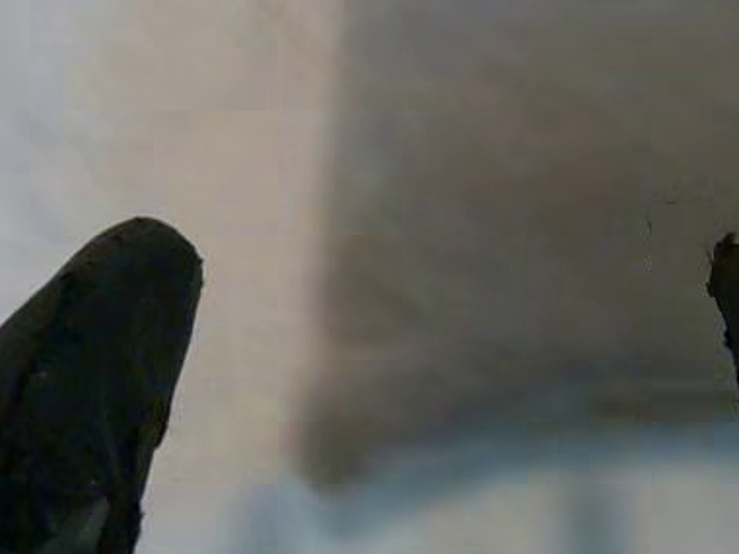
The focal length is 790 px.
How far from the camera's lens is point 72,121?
0.815 ft

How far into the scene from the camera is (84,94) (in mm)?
254

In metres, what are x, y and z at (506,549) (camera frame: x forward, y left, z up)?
(0.193, -0.033, -0.065)

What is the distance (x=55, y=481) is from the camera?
0.07 m

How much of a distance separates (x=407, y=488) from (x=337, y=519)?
1.8 centimetres

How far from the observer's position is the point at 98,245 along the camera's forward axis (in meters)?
0.09

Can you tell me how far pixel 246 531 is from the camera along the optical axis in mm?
195

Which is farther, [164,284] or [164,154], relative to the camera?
[164,154]

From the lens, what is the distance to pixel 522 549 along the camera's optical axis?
0.19 m

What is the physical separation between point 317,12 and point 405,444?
0.516ft

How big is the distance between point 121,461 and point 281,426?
5.09 inches

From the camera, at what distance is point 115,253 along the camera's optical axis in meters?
0.09

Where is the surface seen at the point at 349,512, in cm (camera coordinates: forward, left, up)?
(19.6, 0.5, -5.6)

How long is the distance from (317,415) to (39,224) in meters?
0.10

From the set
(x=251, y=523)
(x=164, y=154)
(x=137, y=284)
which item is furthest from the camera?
(x=164, y=154)

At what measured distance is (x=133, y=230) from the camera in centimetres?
9.5

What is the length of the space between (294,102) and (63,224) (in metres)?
0.08

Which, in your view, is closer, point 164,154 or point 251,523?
point 251,523

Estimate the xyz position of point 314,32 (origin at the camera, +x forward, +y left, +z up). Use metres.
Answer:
(0.268, 0.020, 0.086)

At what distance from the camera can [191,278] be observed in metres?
0.10

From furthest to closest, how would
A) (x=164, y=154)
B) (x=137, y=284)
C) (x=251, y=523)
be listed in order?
(x=164, y=154) > (x=251, y=523) > (x=137, y=284)
